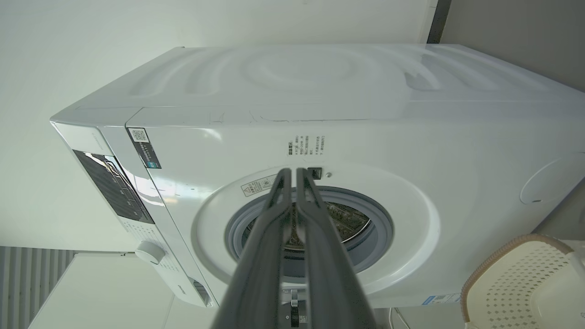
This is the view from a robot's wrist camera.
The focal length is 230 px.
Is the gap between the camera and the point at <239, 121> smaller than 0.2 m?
No
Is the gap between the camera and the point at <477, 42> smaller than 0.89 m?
Yes
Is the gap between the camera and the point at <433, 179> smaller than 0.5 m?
Yes
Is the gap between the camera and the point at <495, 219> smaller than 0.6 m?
Yes
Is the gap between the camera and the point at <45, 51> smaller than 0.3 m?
No
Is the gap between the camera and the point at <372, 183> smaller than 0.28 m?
No
